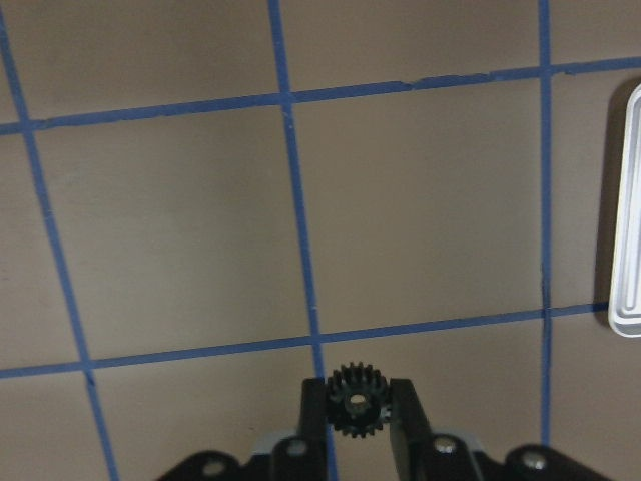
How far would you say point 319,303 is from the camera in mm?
474

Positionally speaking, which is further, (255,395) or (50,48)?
(255,395)

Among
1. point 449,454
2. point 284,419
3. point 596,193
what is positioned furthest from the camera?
point 284,419

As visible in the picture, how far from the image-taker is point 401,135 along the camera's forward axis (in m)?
0.437

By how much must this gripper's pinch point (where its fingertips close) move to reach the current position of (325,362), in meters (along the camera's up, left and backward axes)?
(-0.070, 0.009, -0.330)

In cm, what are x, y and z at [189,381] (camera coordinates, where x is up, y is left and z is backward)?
(-14.8, 14.0, -49.0)

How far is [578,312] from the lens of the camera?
48.5cm

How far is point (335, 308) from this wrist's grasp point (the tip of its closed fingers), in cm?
31.6

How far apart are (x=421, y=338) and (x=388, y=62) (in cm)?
27.4

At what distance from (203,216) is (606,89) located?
398 millimetres

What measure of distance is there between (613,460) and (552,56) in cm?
45.1

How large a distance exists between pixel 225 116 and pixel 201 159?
0.046m

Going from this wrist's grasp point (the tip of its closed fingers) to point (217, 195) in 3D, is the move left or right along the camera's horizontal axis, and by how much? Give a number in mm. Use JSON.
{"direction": "left", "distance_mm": 112}

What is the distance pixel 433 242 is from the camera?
1.518 feet

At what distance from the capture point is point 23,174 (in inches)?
17.12

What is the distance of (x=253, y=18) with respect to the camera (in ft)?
1.341

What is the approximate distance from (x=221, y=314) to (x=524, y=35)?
0.389m

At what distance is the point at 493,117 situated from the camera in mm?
436

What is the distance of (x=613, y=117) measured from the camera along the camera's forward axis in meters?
0.439

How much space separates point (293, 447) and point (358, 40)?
380 mm

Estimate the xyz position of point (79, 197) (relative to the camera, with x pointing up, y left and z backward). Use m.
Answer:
(0.040, 0.230, -0.441)

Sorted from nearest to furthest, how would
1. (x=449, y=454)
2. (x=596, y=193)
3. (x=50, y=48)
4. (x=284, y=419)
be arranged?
(x=449, y=454) → (x=50, y=48) → (x=596, y=193) → (x=284, y=419)

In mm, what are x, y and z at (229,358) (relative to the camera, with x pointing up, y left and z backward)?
(-123, 97, -486)

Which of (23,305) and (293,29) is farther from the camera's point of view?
(23,305)

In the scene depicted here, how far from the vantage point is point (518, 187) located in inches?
17.81

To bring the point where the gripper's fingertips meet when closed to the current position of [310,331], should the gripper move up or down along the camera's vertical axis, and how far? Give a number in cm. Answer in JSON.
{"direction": "down", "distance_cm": 3.6}

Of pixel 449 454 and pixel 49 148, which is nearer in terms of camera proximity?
pixel 449 454
